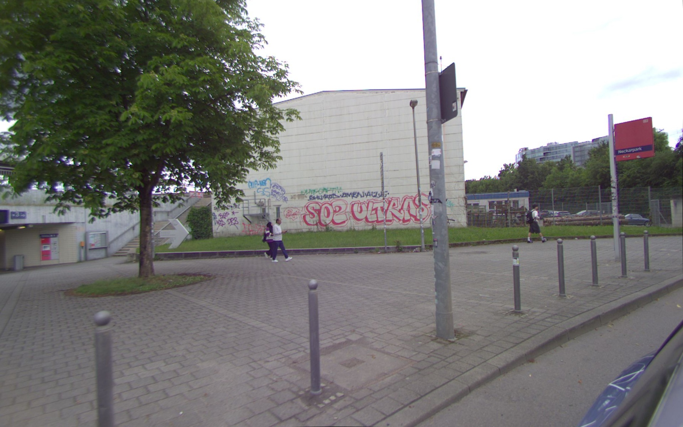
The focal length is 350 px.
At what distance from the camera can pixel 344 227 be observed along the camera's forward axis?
2434 centimetres

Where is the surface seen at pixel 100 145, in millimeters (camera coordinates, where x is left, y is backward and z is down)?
(5883, -8797, -1533)

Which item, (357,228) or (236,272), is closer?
(236,272)

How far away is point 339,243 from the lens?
55.5ft

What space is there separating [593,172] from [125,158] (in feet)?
202

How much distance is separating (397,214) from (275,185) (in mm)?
8997

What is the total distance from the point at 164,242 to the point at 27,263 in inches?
299

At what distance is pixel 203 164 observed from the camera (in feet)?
29.7

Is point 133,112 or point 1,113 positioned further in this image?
point 1,113

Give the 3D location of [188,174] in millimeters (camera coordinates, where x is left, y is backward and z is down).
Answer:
(4845, -11494, -1103)

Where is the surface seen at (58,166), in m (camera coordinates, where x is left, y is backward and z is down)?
(8.26, -10.49, -1.22)

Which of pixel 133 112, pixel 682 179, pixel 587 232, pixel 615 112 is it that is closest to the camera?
pixel 133 112

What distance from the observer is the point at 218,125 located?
946 cm

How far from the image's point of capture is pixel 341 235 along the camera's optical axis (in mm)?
19342

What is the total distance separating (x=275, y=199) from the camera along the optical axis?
25624 mm

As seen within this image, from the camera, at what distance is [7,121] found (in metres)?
8.79

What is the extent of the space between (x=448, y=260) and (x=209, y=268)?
28.5 feet

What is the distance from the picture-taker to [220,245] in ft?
62.5

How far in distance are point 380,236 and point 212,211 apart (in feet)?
49.5

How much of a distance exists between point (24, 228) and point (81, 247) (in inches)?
123

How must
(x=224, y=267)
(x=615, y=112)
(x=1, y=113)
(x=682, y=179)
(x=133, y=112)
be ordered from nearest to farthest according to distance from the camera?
(x=133, y=112) → (x=1, y=113) → (x=615, y=112) → (x=224, y=267) → (x=682, y=179)

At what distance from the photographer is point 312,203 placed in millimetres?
24925

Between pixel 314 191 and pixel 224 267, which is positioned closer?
pixel 224 267
